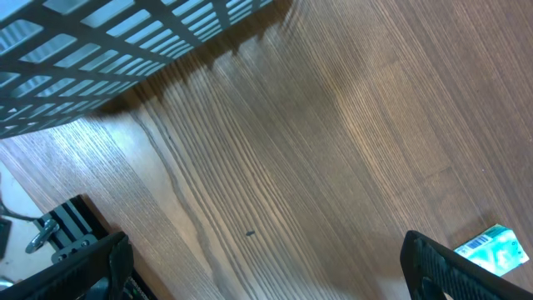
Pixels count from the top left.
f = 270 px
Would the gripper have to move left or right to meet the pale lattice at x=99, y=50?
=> left
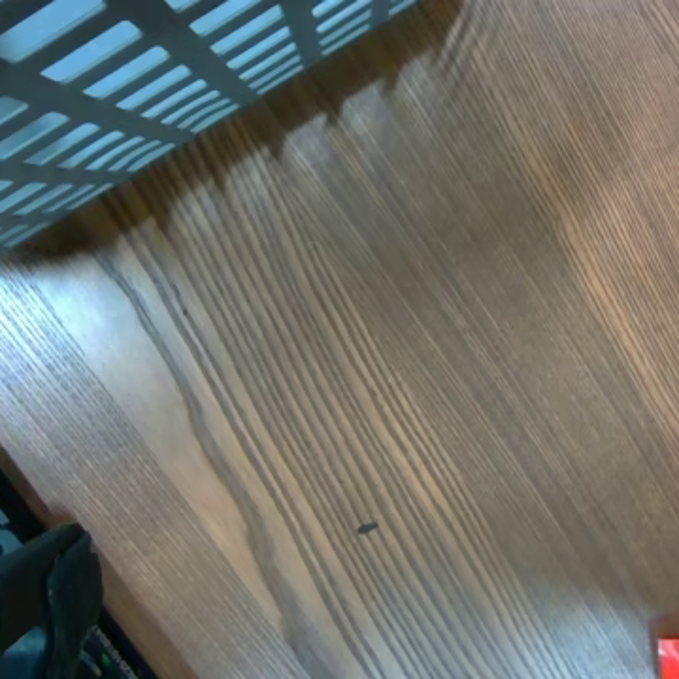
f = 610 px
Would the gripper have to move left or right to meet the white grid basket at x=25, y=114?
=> left
